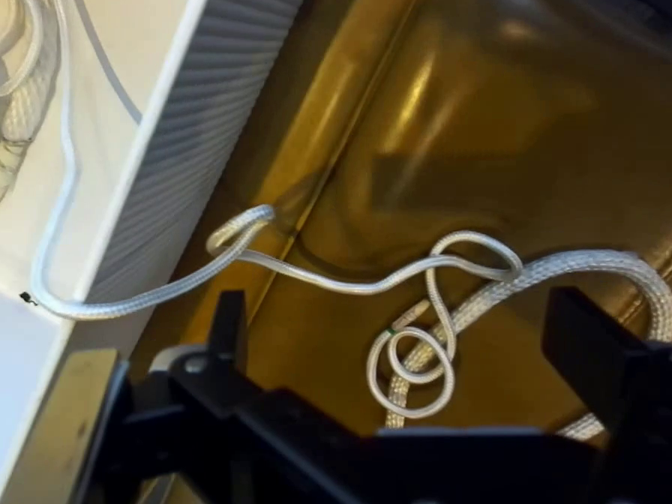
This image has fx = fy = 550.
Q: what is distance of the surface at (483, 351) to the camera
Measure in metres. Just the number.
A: 0.383
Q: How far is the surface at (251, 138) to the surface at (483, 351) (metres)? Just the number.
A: 0.211
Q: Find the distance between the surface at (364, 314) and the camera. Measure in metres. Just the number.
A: 0.382
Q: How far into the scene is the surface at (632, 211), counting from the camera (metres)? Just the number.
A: 0.343
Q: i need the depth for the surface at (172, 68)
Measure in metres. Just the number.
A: 0.172
